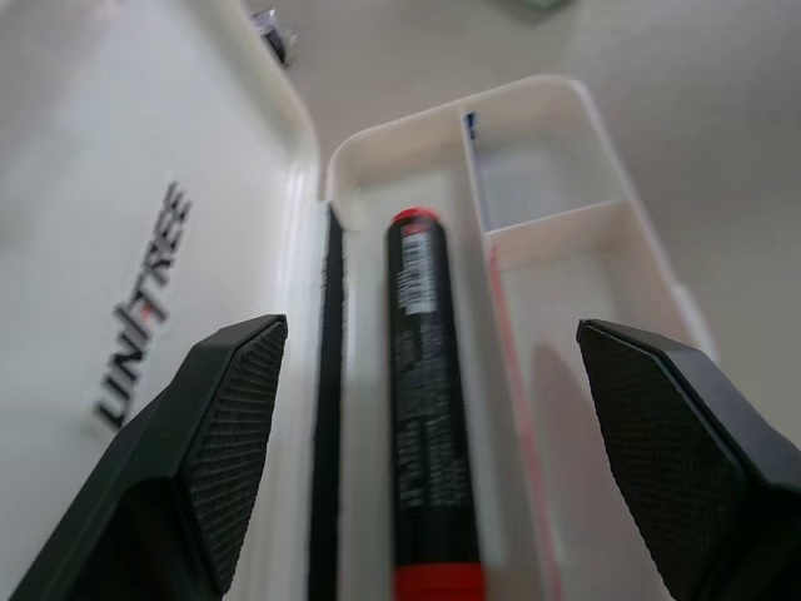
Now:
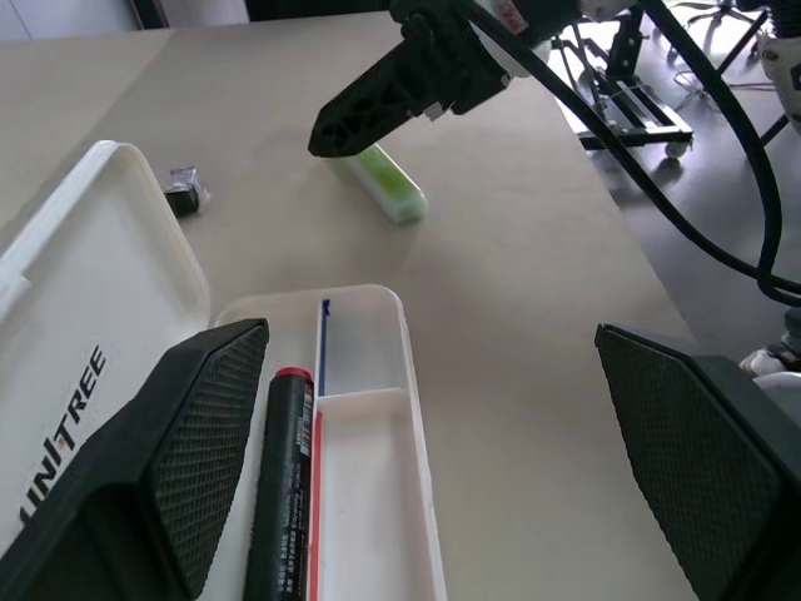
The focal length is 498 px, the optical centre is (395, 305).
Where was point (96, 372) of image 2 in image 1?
[179, 220]
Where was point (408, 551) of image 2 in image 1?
hidden
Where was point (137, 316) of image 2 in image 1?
[225, 152]
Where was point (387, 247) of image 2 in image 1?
[537, 39]
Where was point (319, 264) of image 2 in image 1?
[448, 81]
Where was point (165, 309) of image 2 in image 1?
[264, 151]
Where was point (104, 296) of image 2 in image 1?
[169, 115]
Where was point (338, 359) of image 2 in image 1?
[502, 187]
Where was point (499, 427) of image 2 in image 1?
[789, 238]
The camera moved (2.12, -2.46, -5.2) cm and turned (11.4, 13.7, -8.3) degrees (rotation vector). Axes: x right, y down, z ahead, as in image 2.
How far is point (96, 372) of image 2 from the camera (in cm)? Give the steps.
Same point in image 1: (179, 220)
Lens distortion: small
With the camera's turn undone = (179, 220) rotated by (-11.4, -13.7, 8.3) degrees = (35, 272)
Disparity in y = 272 - 372 = -100 px
Pixels from centre = 272 - 305 = -33 px
Depth = (focal length · move down - pixels from centre · move ahead) / disparity = (498 · (-2.46) - (-33) · (-5.2)) / (-100) = (-1225.08 - 171.6) / (-100) = -1396.68 / (-100) = 14.0 cm
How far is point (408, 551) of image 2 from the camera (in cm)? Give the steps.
Same point in image 1: hidden, so can't triangulate
Depth ≈ 14.7 cm
